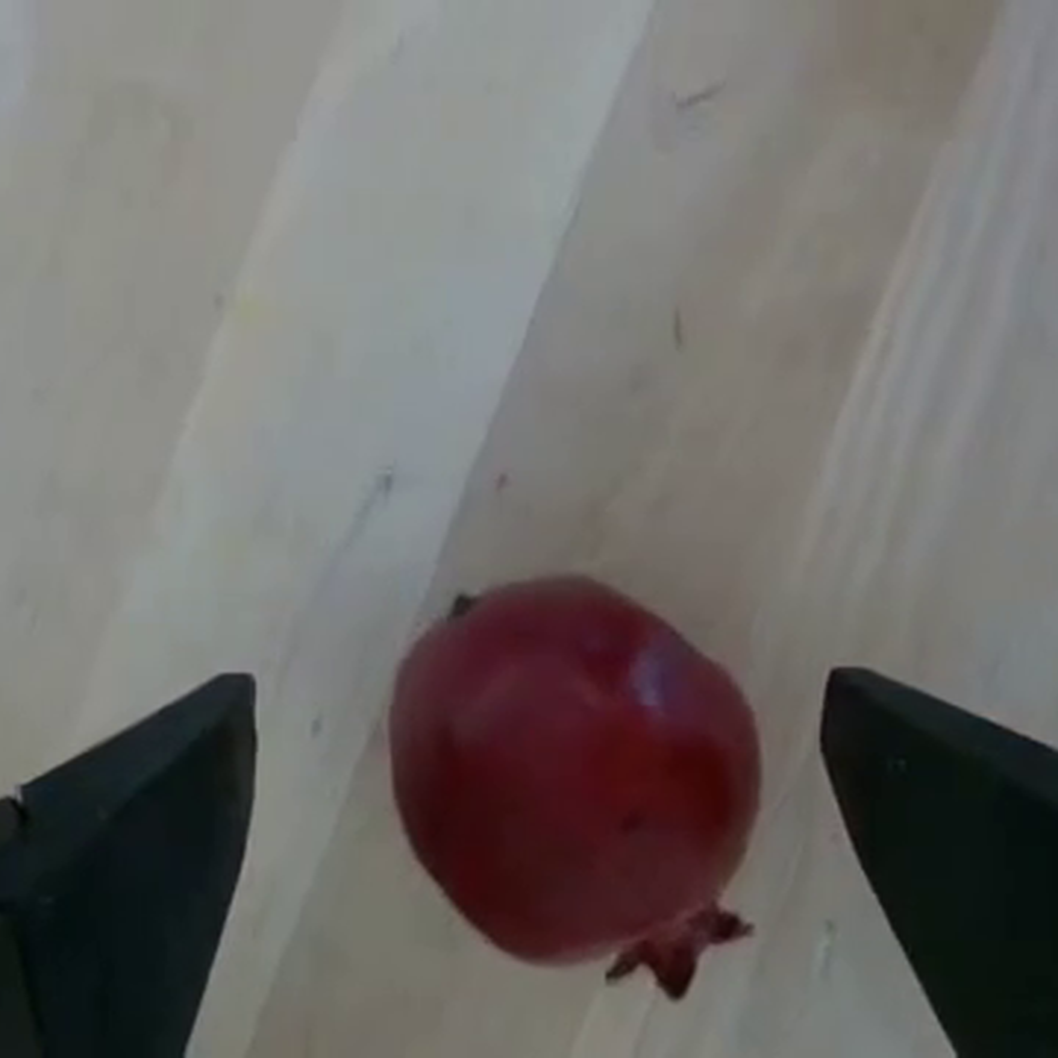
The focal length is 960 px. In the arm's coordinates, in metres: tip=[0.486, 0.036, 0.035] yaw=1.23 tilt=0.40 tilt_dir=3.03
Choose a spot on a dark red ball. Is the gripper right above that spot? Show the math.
Dark red ball: pixel (574, 768)
Where the gripper would land: (536, 704)
Gap right in the image ~ 0.005 m
Gap up in the image ~ -0.007 m
Image right, in the arm's axes = (cos(yaw), sin(yaw)) = (cos(1.23), sin(1.23)) = (0.334, 0.942)
Image up, in the arm's axes = (-sin(yaw), cos(yaw)) = (-0.942, 0.334)
Move = gap right * image right + gap up * image up = 0.005 * (0.334, 0.942) + (-0.007) * (-0.942, 0.334) = (0.008, 0.002) m
Target = tip + move = (0.486, 0.036) + (0.008, 0.002) = (0.494, 0.038) m
Length of the move = sqrt(0.008**2 + 0.002**2) = 0.008 m
Lined up (within 0.02 m)? 0.008 < 0.02, so yes
